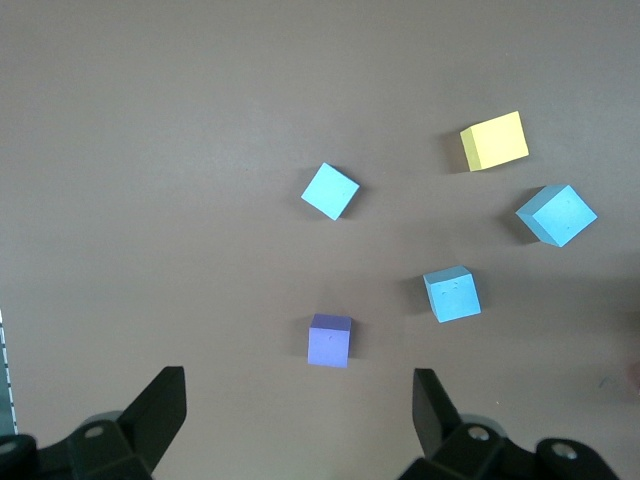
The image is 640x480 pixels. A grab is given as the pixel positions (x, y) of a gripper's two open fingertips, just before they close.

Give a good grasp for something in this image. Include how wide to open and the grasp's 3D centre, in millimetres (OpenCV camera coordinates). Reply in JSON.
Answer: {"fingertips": [[483, 174], [504, 110]], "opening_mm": 90, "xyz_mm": [239, -142, 540]}

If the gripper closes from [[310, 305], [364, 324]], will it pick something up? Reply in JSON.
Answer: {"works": false, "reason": "slips"}

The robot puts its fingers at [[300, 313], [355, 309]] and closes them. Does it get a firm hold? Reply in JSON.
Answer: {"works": false, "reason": "slips"}

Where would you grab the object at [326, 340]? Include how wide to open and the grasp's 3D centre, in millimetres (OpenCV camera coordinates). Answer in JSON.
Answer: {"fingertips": [[305, 337], [355, 341]], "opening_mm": 80, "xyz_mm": [11, 151, 613]}

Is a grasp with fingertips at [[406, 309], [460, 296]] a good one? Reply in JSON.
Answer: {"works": false, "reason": "finger_hits_object"}

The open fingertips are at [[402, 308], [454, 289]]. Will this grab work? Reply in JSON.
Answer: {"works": false, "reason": "finger_hits_object"}

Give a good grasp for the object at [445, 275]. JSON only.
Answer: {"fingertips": [[423, 299], [477, 285]]}

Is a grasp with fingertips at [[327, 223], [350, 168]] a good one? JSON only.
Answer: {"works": true}

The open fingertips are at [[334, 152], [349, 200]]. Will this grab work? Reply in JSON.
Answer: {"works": false, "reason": "finger_hits_object"}

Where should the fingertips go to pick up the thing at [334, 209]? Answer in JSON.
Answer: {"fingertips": [[309, 175], [354, 206]]}

